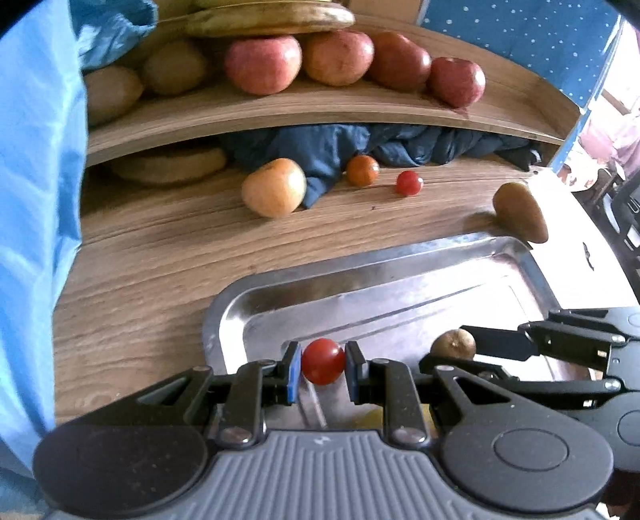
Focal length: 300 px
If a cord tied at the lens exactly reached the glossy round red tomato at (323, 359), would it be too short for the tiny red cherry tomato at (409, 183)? yes
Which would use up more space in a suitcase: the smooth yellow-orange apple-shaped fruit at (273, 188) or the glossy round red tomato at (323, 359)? the smooth yellow-orange apple-shaped fruit
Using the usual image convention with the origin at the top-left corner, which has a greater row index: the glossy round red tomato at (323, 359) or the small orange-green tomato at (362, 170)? the glossy round red tomato
